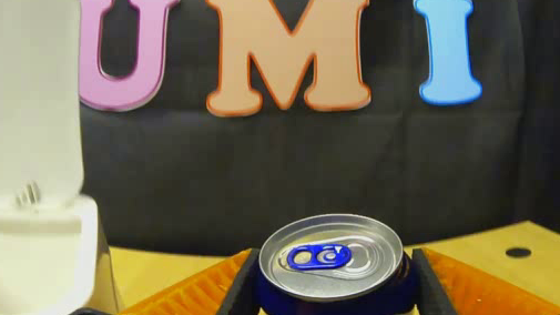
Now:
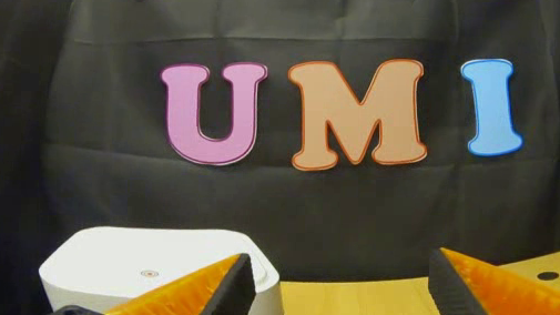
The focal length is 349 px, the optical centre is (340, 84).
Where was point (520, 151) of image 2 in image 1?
[479, 101]
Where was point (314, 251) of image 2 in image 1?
[234, 218]
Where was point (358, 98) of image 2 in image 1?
[289, 26]
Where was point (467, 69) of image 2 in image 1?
[420, 2]
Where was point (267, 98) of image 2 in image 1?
[180, 26]
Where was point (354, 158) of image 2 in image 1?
[282, 100]
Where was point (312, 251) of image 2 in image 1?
[231, 218]
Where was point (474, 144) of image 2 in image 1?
[426, 89]
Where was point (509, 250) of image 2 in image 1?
[466, 219]
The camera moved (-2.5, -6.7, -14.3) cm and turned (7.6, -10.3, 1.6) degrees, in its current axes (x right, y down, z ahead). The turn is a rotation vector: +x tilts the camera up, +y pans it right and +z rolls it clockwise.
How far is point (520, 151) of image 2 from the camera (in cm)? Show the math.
In image 1: (479, 101)
Lens distortion: too large to triangulate
Depth: about 78.1 cm
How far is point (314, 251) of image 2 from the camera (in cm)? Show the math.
In image 1: (234, 218)
Lens distortion: too large to triangulate
Depth: about 71.8 cm
